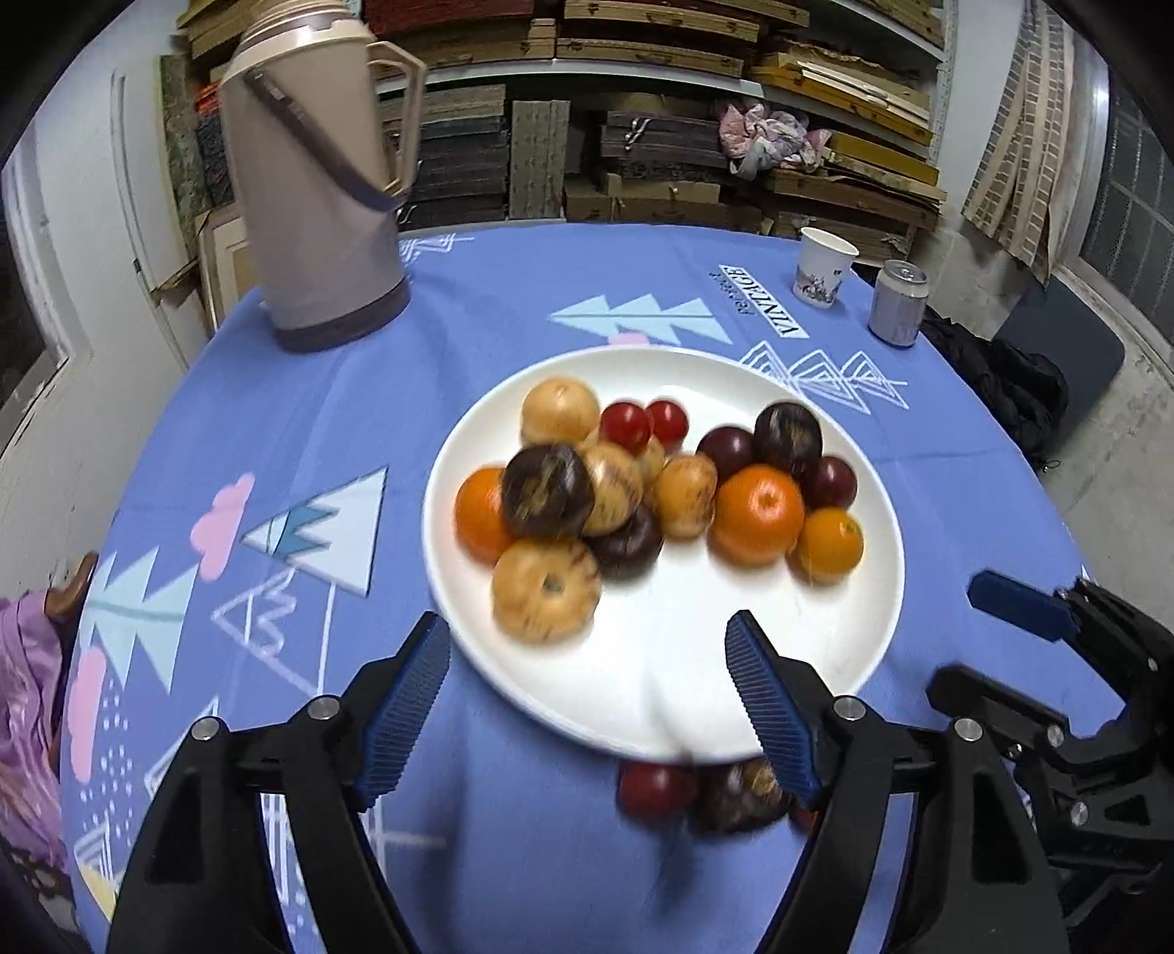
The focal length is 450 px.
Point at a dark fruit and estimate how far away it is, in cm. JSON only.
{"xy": [548, 494], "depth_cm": 17.2}
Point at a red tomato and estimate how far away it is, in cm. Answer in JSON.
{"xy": [625, 425], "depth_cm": 21.4}
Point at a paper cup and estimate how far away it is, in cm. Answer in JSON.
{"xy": [825, 256], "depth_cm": 39.7}
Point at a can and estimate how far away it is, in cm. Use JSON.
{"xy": [902, 286], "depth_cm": 35.7}
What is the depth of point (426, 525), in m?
0.199
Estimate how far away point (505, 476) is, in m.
0.182
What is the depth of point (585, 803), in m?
0.159
